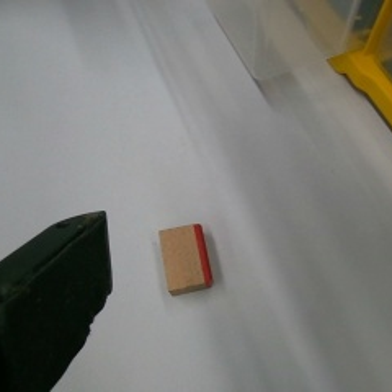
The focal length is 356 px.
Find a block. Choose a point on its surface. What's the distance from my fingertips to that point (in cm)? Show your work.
Where the fingertips would meet: at (275, 216), depth ≈ 11.2 cm
Block: at (185, 260), depth ≈ 19.7 cm
Ahead = object depth - fingertip depth = 19.7 - 11.2 = 8.5 cm
Right of the fingertips ≈ -4.3 cm
Down from the fingertips ≈ 2.9 cm
Straight-line distance = √(ahead² + right² + down²) = √(8.5² + (-4.3)² + 2.9²) = 10.0 cm
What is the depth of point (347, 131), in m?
0.260
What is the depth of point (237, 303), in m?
0.202
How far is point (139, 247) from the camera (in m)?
0.213
